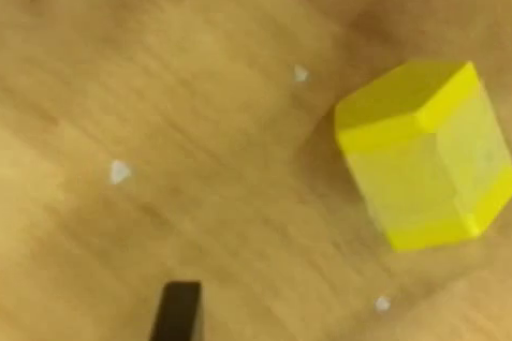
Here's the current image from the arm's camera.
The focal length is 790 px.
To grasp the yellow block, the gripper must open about 40 mm.
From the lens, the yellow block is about 198 mm away.
